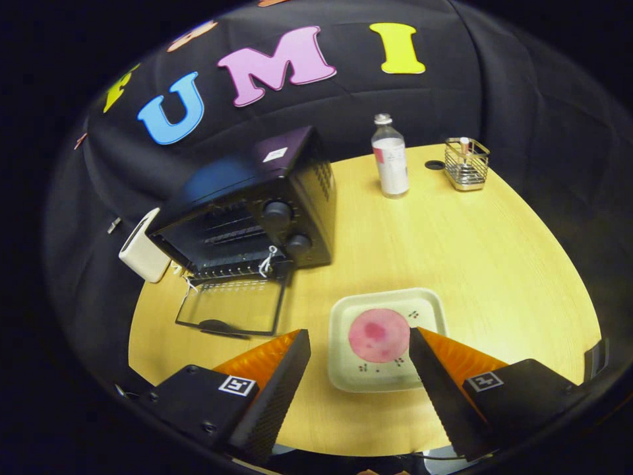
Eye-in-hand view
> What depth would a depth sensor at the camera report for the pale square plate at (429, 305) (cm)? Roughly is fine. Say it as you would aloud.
Twenty-five centimetres
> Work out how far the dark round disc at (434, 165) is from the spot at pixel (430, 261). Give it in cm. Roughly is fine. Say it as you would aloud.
Thirty-five centimetres
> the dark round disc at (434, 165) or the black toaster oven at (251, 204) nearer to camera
The black toaster oven
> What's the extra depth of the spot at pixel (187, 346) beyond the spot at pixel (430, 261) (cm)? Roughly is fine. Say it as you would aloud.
Six centimetres
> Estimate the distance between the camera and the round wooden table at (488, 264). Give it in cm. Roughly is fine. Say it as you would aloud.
Twenty-five centimetres
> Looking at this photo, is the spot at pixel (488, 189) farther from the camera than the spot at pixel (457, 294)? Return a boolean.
True
